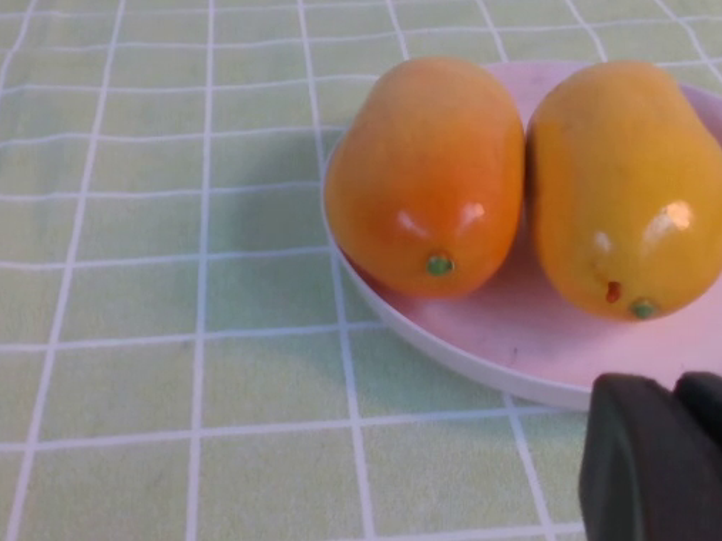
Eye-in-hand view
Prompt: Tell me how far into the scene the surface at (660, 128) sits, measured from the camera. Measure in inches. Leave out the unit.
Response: 10.6

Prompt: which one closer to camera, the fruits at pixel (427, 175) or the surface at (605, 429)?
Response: surface at (605, 429)

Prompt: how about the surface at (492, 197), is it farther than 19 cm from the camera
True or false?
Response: true

